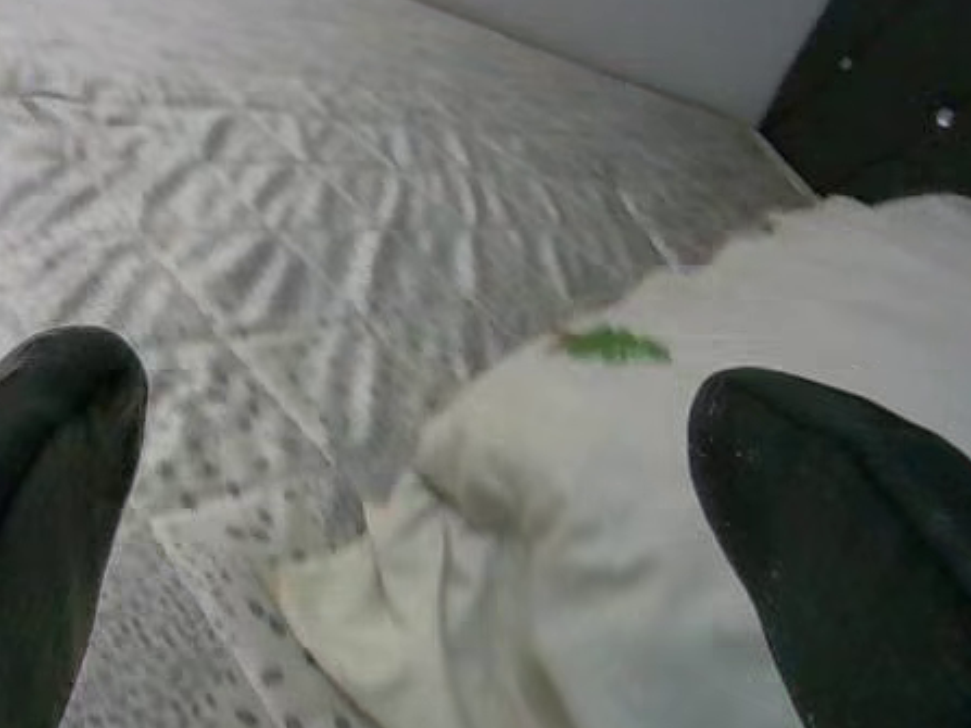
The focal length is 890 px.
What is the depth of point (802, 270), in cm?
42.6
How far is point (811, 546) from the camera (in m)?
0.08
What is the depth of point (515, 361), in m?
0.36
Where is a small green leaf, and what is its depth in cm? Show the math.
Pixel: (613, 344)
Endpoints: (557, 343), (661, 343)
Apparent span = 661 - 557 = 104 px
Physical span: about 4.1 cm
Distance = focal length * physical span / apparent span = 890 * 4.1 / 104 = 35.1 cm
